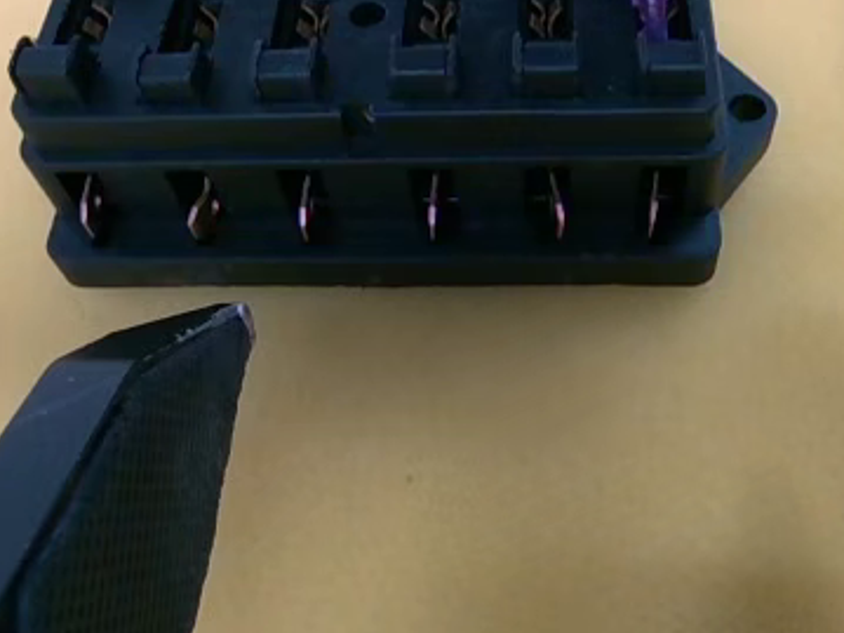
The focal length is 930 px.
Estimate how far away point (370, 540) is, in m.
0.112
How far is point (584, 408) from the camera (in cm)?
12.0
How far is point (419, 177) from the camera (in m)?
0.121
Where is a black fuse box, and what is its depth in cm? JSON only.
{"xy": [436, 100], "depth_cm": 11.2}
